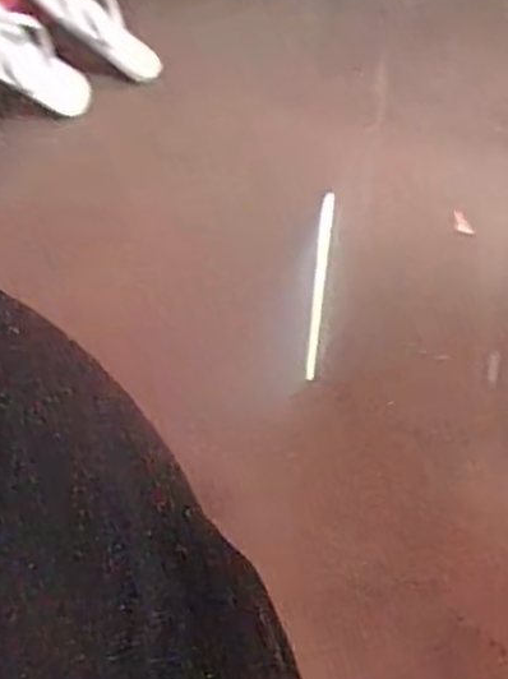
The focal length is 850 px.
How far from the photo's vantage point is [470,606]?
37.68 inches

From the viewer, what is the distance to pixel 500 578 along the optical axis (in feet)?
3.191

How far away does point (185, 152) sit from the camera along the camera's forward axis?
5.073 feet

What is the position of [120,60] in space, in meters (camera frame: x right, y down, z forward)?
(-0.204, -0.430, 1.412)

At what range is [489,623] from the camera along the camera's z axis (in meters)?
0.944

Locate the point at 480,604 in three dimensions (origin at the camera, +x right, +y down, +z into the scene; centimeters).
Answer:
(26.9, 31.5, 95.8)

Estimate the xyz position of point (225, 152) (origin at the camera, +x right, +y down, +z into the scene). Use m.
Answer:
(-0.048, -0.337, 1.614)

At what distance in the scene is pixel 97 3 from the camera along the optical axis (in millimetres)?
1367

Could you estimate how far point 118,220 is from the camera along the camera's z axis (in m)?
1.562

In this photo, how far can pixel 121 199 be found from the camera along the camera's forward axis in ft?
5.045

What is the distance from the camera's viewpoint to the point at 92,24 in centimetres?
137.5

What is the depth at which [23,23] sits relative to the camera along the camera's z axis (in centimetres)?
128.5
